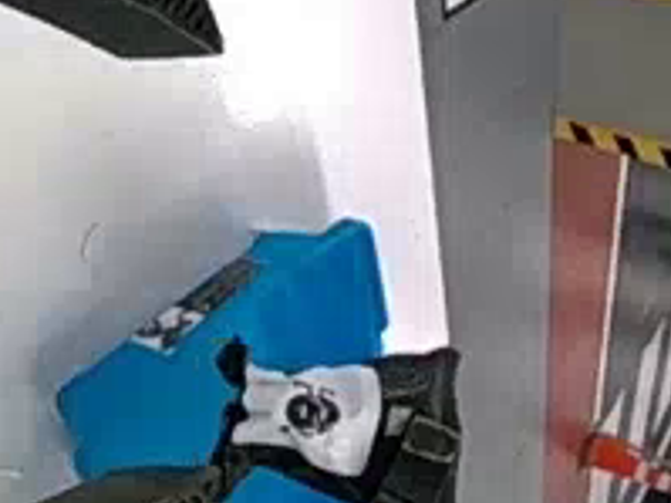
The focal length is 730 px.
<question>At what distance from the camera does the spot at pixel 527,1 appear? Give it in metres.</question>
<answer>2.32 m</answer>
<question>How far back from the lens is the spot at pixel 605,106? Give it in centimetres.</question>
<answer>254 cm</answer>
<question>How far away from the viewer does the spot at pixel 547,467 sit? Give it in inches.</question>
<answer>169 in</answer>
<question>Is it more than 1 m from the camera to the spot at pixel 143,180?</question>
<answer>nope</answer>
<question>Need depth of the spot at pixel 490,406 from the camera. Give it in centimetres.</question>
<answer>318 cm</answer>
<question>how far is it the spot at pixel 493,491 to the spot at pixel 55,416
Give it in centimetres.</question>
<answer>348 cm</answer>
